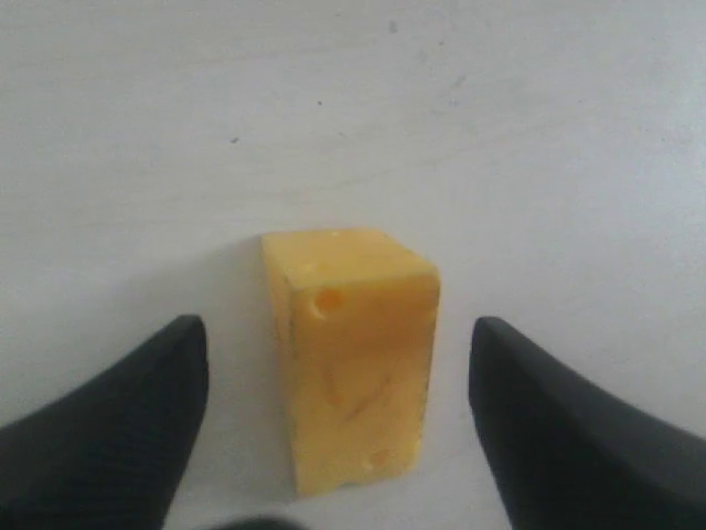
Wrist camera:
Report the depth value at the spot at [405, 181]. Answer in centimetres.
Around 16.6 centimetres
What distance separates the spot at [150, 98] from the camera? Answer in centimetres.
Around 14.4 centimetres
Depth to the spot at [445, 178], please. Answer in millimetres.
Around 172 millimetres
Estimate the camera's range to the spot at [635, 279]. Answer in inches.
Around 7.3 inches
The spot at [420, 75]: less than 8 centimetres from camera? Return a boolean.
False
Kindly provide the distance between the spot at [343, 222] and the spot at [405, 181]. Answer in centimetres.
Around 2.5 centimetres
